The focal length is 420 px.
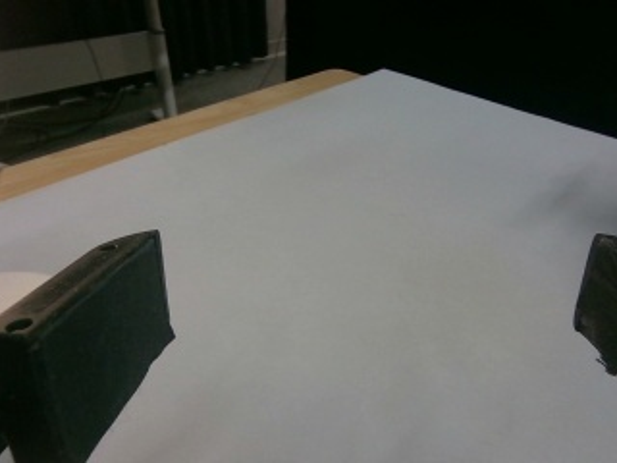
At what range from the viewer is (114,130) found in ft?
5.778

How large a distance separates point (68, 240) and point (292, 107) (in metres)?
0.311

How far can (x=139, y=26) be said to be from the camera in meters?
1.637

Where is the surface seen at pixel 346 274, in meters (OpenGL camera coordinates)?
(0.027, -0.031, -0.300)

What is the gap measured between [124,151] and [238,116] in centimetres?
14.8

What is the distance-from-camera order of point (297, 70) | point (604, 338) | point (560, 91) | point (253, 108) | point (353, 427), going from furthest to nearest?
point (297, 70) → point (560, 91) → point (253, 108) → point (353, 427) → point (604, 338)

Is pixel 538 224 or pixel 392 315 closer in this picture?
pixel 392 315

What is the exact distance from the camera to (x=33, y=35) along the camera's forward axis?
147.2 centimetres

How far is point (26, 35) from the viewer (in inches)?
57.47

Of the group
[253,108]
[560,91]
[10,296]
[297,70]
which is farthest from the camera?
[297,70]

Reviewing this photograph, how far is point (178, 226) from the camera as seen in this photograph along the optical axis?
1.109 feet

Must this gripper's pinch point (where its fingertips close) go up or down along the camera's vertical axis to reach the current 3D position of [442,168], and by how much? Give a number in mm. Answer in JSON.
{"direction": "up", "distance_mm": 72}

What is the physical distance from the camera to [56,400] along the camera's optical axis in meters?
0.063

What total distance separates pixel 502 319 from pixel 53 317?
27.1 cm

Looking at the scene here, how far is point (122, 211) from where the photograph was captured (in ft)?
1.155

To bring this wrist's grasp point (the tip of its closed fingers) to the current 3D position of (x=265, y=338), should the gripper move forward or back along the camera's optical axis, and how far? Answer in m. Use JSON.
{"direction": "forward", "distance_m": 0.143}

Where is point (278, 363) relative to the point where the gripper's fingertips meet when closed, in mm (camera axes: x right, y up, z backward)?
(-33, -69, -130)

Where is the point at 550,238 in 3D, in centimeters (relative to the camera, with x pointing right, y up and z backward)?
(20.4, -0.6, -34.0)

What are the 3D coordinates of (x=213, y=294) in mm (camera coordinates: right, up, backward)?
(-63, -42, -283)

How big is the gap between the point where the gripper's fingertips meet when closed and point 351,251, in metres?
0.209

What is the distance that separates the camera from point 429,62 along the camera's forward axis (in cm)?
91.0

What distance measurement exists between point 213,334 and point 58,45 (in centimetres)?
160.9

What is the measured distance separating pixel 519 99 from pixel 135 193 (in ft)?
2.431

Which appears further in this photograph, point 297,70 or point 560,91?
point 297,70

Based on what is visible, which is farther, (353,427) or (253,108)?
(253,108)

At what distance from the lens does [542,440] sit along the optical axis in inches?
8.21

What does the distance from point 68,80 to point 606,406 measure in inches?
70.55
